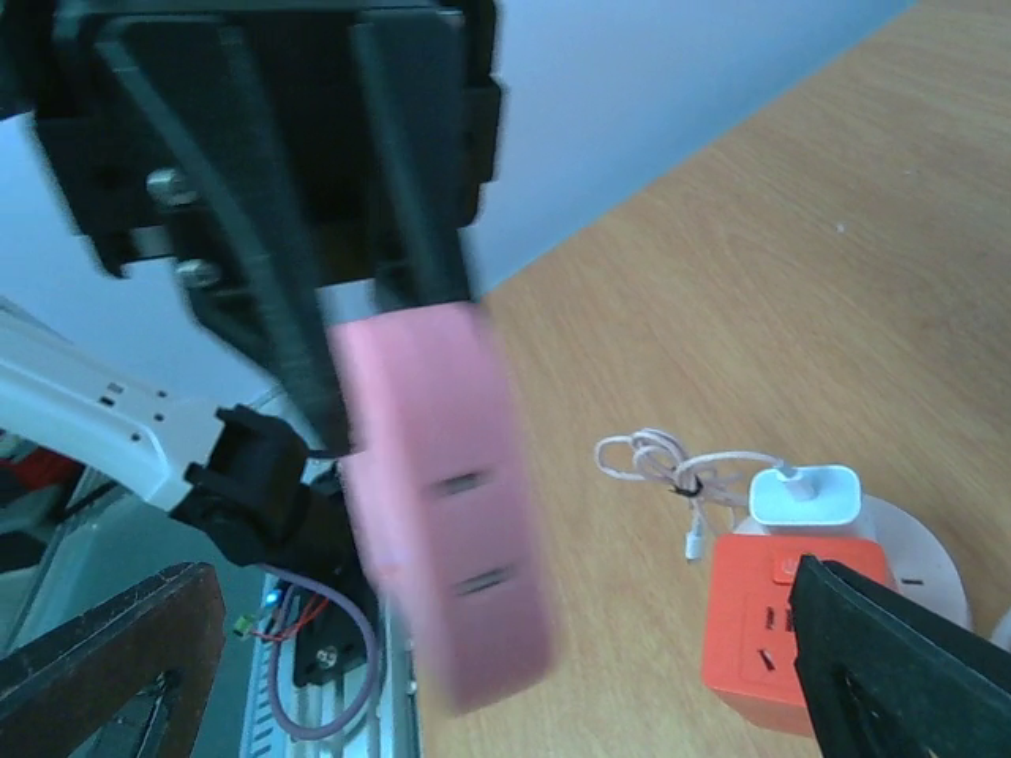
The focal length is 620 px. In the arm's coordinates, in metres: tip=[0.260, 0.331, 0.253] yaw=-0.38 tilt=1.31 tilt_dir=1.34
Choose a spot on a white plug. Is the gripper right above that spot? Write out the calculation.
White plug: pixel (804, 493)
Going straight down, the gripper lands at: (505, 594)
Error right in the picture ≈ 0.047 m
Error up in the picture ≈ 0.106 m
Picture right, in the arm's axes = (cos(yaw), sin(yaw)) = (cos(-0.38), sin(-0.38)) = (0.929, -0.371)
Picture up, in the arm's axes = (-sin(yaw), cos(yaw)) = (0.371, 0.929)
Move = error right × picture right + error up × picture up = 0.047 × (0.929, -0.371) + 0.106 × (0.371, 0.929) = (0.083, 0.081) m
New position = tip + move = (0.260, 0.331) + (0.083, 0.081) = (0.343, 0.412) m
Distance to move = √(0.083² + 0.081²) = 0.116 m
Lined up (within 0.02 m)? 0.116 ≥ 0.02, so no
